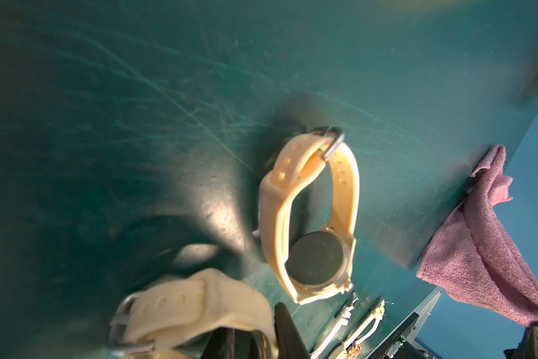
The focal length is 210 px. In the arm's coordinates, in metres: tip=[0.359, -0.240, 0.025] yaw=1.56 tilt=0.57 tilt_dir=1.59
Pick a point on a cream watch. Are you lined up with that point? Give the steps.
Cream watch: at (312, 149)
Spot straight below the gripper: (240, 285)
Error right in the image ≈ 0.022 m
Error up in the image ≈ 0.066 m
Image right, in the arm's axes = (cos(yaw), sin(yaw)) = (cos(1.56), sin(1.56)) = (0.011, 1.000)
Image up, in the arm's axes = (-sin(yaw), cos(yaw)) = (-1.000, 0.011)
Move = error right · image right + error up · image up = 0.022 · (0.011, 1.000) + 0.066 · (-1.000, 0.011) = (-0.066, 0.023) m
New position = tip + move = (0.359, -0.240) + (-0.066, 0.023) = (0.293, -0.217) m
Distance to move = √((-0.066)² + 0.023²) = 0.070 m
Lined up (within 0.02 m)? 0.070 ≥ 0.02, so no
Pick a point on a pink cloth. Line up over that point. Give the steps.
Pink cloth: at (472, 262)
Spot straight below the gripper: (240, 285)
Error right in the image ≈ 0.290 m
Error up in the image ≈ -0.097 m, ignoring height (the point only appears above the landing spot because of the viewpoint)
Image right, in the arm's axes = (cos(yaw), sin(yaw)) = (cos(1.56), sin(1.56)) = (0.011, 1.000)
Image up, in the arm's axes = (-sin(yaw), cos(yaw)) = (-1.000, 0.011)
Move = error right · image right + error up · image up = 0.290 · (0.011, 1.000) + (-0.097) · (-1.000, 0.011) = (0.100, 0.289) m
New position = tip + move = (0.359, -0.240) + (0.100, 0.289) = (0.459, 0.049) m
Distance to move = √(0.100² + 0.289²) = 0.306 m
Lined up to begin with (within 0.02 m)? 0.306 ≥ 0.02, so no
